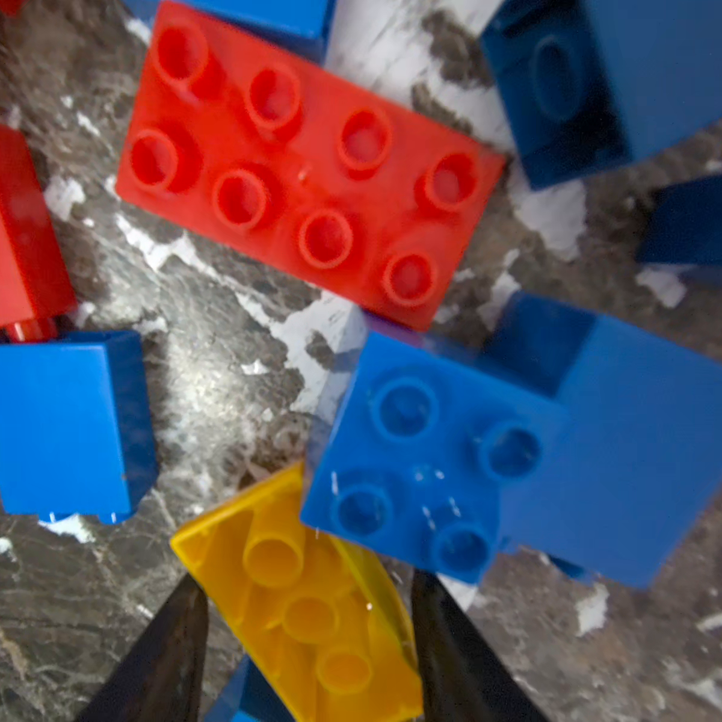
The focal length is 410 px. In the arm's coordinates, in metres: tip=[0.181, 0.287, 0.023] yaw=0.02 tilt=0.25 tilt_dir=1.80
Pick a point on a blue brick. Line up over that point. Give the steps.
Blue brick: pixel (295, 23)
Where the gripper would land: (307, 592)
Offset right in the picture ≈ -0.003 m
Offset up in the picture ≈ 0.108 m
Picture right, in the arm's axes = (cos(yaw), sin(yaw)) = (cos(0.02), sin(0.02)) = (1.000, 0.020)
Picture up, in the arm's axes = (-sin(yaw), cos(yaw)) = (-0.020, 1.000)
Move = offset right · picture right + offset up · picture up = -0.003 · (1.000, 0.020) + 0.108 · (-0.020, 1.000) = (-0.005, 0.108) m
Target = tip + move = (0.181, 0.287) + (-0.005, 0.108) = (0.176, 0.395) m
Length of the move = √((-0.005)² + 0.108²) = 0.108 m
Lined up before moving (within 0.02 m)? 0.108 ≥ 0.02, so no
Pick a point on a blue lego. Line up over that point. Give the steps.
Blue lego: pixel (63, 397)
Where the gripper would land: (307, 592)
Offset right in the picture ≈ -0.054 m
Offset up in the picture ≈ 0.044 m
Picture right, in the arm's axes = (cos(yaw), sin(yaw)) = (cos(0.02), sin(0.02)) = (1.000, 0.020)
Picture up, in the arm's axes = (-sin(yaw), cos(yaw)) = (-0.020, 1.000)
Move = offset right · picture right + offset up · picture up = -0.054 · (1.000, 0.020) + 0.044 · (-0.020, 1.000) = (-0.055, 0.043) m
Target = tip + move = (0.181, 0.287) + (-0.055, 0.043) = (0.126, 0.330) m
Length of the move = √((-0.055)² + 0.043²) = 0.070 m
Lined up before moving (within 0.02 m)? 0.070 ≥ 0.02, so no
